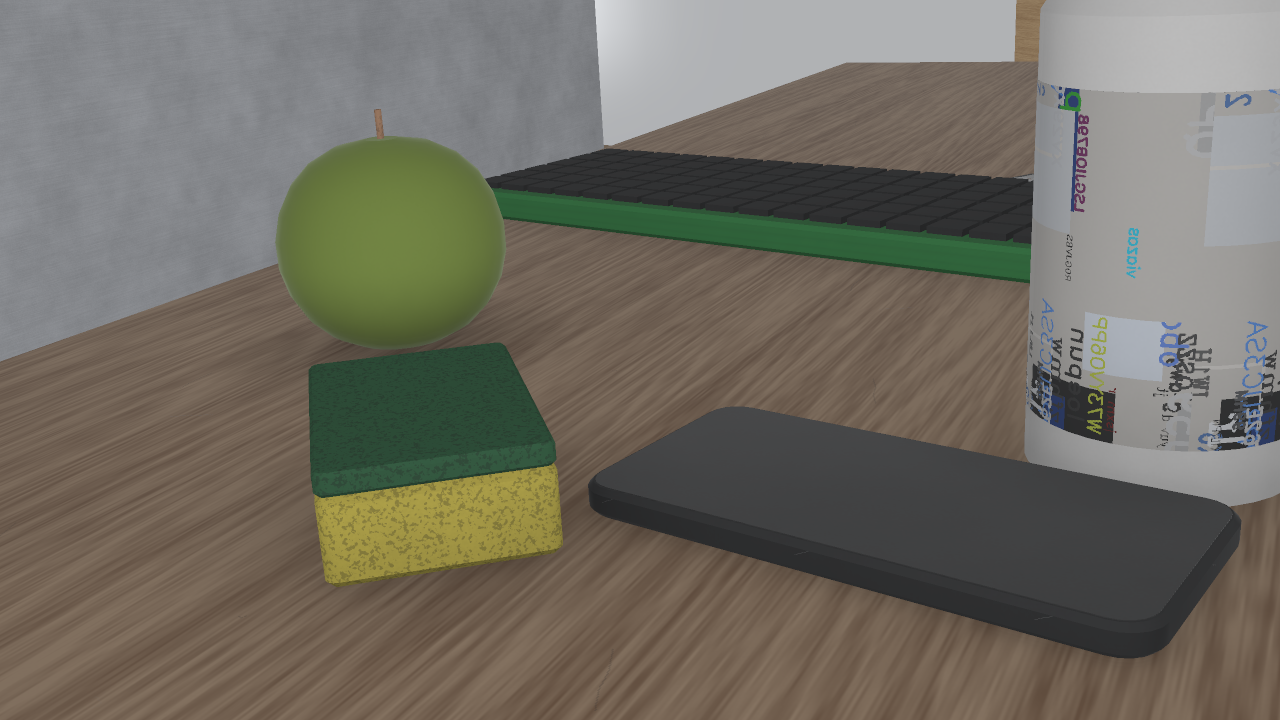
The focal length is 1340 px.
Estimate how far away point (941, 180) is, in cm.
65.3
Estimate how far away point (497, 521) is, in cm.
31.4
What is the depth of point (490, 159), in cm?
131.0
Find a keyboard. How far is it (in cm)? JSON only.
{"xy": [786, 208], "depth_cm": 60.7}
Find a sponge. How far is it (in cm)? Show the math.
Location: (429, 464)
Endpoints: (311, 477), (554, 443)
Size in pixels = sqrt((554 - 311)^2 + (477 - 443)^2) = 245 px
True size ≈ 5.5 cm
Depth = focal length * true size / size in pixels = 1340 * 5.5 / 245 = 30.1 cm
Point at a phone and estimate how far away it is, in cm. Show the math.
Location: (933, 525)
Endpoints: (607, 467), (1208, 587)
Size in pixels = sqrt((1208 - 607)^2 + (587 - 467)^2) = 613 px
True size ≈ 14.6 cm
Depth = focal length * true size / size in pixels = 1340 * 14.6 / 613 = 31.9 cm
